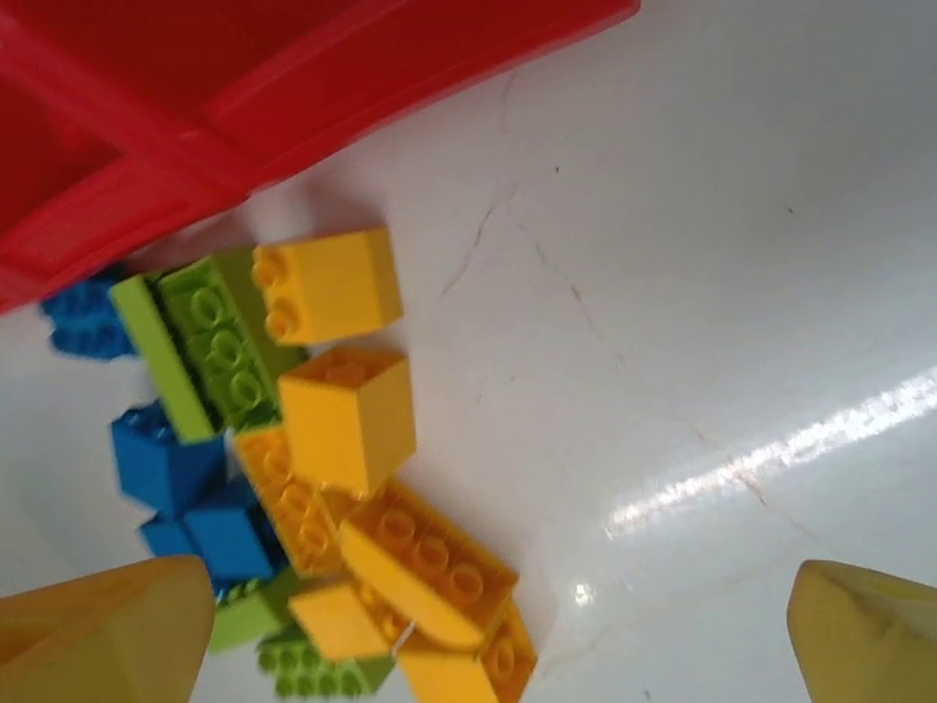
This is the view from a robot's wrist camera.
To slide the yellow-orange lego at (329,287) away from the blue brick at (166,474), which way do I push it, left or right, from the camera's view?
right
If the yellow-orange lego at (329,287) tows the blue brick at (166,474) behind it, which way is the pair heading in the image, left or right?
right
